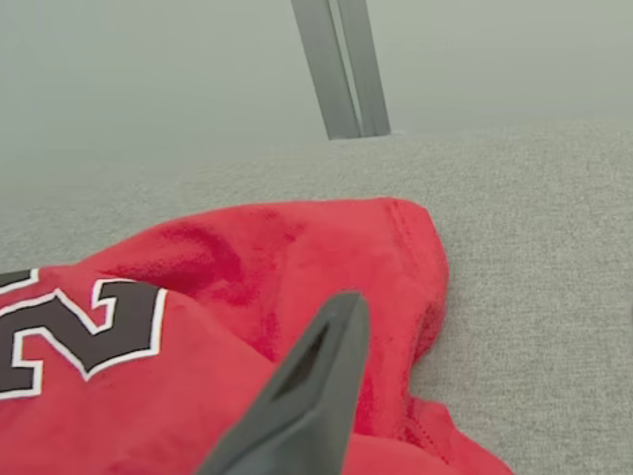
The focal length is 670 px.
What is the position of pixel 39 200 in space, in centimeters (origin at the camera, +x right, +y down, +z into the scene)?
(-17.4, -2.3, 48.0)

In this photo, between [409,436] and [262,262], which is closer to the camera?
[409,436]

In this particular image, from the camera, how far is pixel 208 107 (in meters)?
0.83

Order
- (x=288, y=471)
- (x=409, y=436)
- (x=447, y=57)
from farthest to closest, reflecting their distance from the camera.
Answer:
(x=447, y=57) → (x=409, y=436) → (x=288, y=471)

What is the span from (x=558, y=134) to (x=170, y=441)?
12.50 inches

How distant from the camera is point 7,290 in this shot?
292mm

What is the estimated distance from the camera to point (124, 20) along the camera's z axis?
0.80 metres

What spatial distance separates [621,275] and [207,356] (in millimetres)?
171

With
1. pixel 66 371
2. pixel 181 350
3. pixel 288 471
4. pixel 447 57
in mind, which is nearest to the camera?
pixel 288 471

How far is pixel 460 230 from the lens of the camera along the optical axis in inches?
12.83

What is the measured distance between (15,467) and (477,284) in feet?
0.59

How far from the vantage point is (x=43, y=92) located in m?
0.87

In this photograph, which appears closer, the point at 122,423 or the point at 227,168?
the point at 122,423

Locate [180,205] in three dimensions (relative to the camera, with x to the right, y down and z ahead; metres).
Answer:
(-0.077, -0.018, 0.417)

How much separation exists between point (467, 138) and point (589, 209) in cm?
13.7

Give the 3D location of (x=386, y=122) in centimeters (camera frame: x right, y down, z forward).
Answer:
(8.2, -13.4, 78.1)

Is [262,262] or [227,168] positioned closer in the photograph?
[262,262]

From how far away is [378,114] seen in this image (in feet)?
2.56

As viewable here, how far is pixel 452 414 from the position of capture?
23.0cm

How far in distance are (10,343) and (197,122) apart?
0.59 m

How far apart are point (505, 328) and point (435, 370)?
0.113ft

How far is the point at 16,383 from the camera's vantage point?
26.3cm

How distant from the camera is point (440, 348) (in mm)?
257
